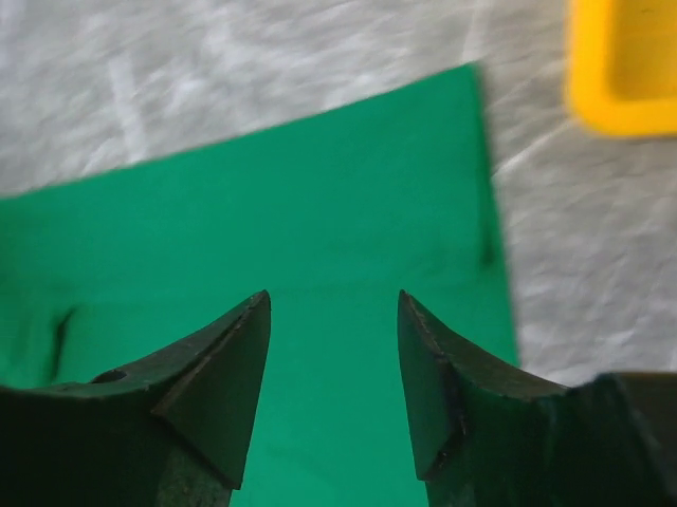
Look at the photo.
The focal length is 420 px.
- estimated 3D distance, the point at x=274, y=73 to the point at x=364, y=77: 0.061 m
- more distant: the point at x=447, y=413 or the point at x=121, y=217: The point at x=121, y=217
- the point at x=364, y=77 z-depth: 0.238 m
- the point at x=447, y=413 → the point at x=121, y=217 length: 0.338 m
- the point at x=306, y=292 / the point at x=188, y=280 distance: 0.102 m
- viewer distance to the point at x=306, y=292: 0.284 m
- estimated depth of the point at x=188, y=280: 0.322 m
